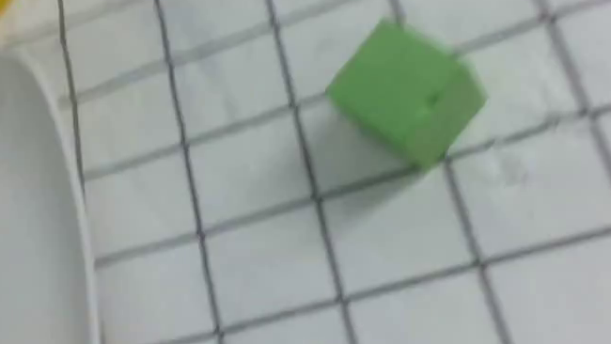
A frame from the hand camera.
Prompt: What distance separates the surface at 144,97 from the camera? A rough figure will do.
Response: roughly 33 cm

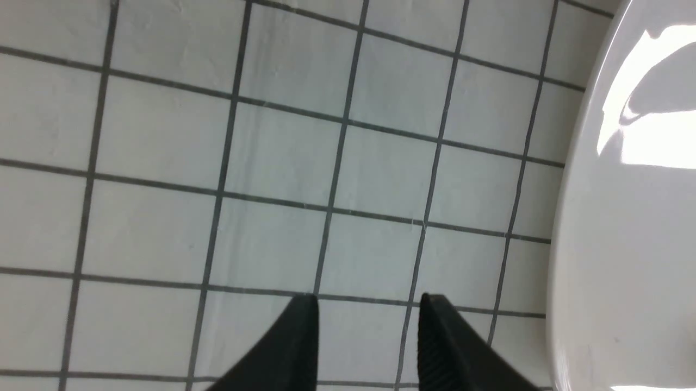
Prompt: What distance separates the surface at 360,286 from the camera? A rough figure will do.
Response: roughly 23 cm

